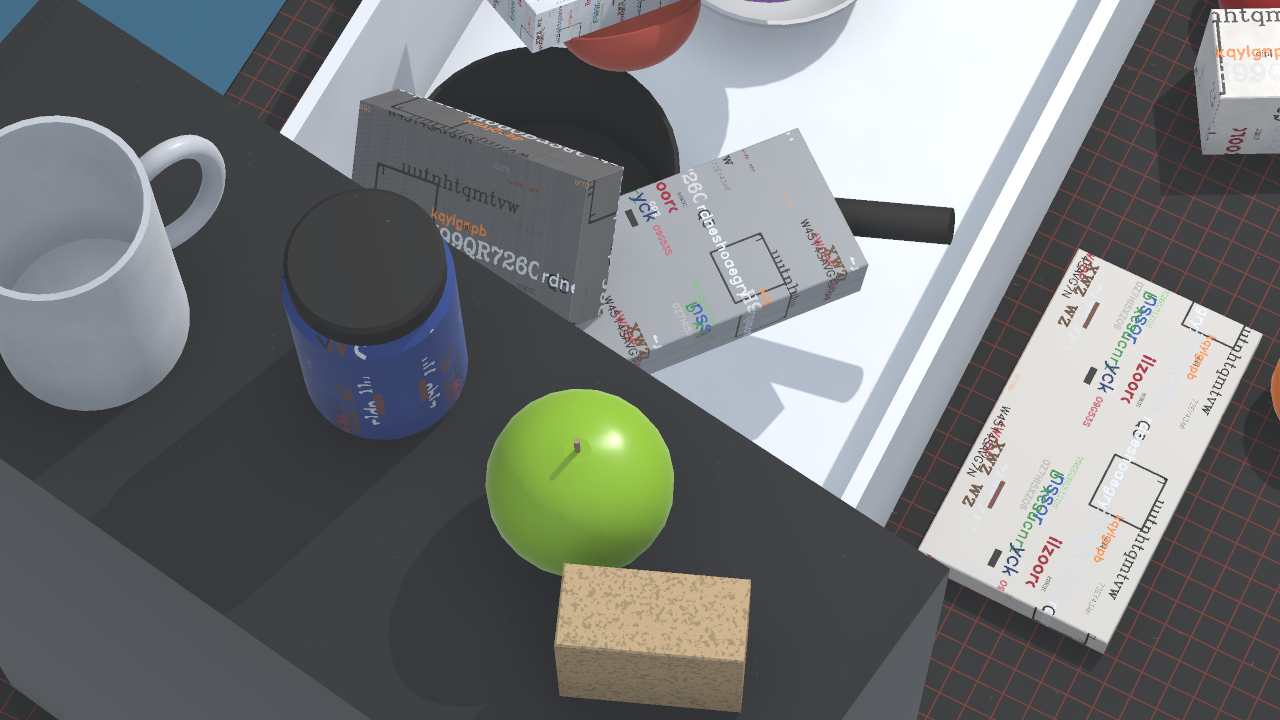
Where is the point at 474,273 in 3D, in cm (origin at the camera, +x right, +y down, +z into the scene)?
(-7.3, -3.8, 142.3)

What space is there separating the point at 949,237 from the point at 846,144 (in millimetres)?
176

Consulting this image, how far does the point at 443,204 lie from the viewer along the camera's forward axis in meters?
1.858

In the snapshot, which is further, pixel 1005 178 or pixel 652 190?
pixel 1005 178

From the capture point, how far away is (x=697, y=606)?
129.0 cm

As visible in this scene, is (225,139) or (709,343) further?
(709,343)

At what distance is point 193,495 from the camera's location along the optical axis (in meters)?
1.382

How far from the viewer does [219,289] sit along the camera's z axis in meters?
1.422

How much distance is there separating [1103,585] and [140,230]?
2.612 ft

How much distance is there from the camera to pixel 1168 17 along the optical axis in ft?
6.872

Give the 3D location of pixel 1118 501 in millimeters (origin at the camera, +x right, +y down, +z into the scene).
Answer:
(288, 85, 1937)

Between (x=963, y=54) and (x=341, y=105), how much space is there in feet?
1.377

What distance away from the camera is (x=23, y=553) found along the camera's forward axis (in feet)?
5.051

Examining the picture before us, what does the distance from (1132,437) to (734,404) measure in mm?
243

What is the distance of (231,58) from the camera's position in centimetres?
298.7

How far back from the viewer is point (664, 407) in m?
1.396
